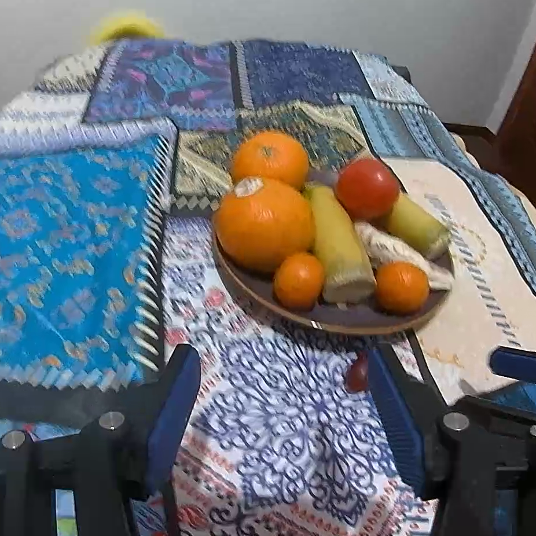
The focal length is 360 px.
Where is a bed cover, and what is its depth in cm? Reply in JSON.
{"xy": [48, 261], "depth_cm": 21.8}
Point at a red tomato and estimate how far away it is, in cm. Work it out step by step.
Location: (366, 188)
Opposite edges: (348, 164), (386, 213)
Size in pixels = √((386 - 348)² + (213 - 164)²) = 62 px
Real size ≈ 4.7 cm
Depth = focal length · real size / size in pixels = 360 · 4.7 / 62 = 27.3 cm
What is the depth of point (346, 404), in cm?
20.2
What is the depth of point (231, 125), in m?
0.408
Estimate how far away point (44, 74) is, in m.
0.357
